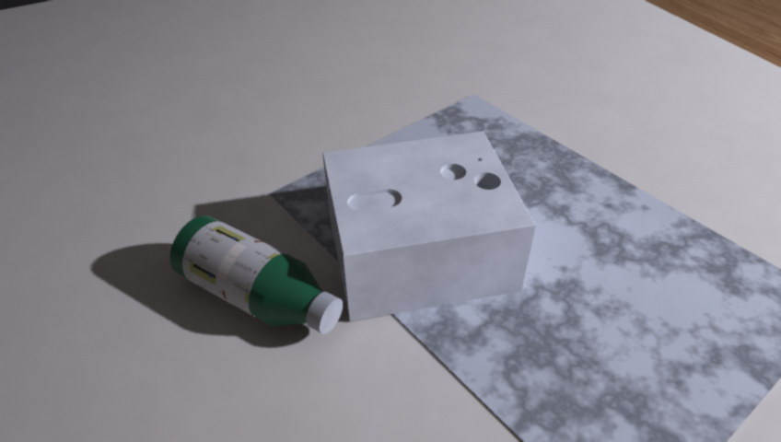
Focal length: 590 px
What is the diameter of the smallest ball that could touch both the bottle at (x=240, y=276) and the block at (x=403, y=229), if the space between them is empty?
about 0.5 cm
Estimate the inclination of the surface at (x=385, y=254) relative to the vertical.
about 0°
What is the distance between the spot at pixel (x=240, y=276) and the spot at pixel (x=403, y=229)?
about 13.2 cm
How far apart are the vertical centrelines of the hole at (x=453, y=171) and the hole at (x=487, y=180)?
about 3.0 cm
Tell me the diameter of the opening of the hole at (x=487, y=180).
about 2.2 cm
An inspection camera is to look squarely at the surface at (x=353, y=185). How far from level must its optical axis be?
about 90°
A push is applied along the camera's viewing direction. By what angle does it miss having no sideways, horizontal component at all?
about 46°
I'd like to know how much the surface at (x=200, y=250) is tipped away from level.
about 32°
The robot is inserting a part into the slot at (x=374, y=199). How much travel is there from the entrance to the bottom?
about 0.4 cm
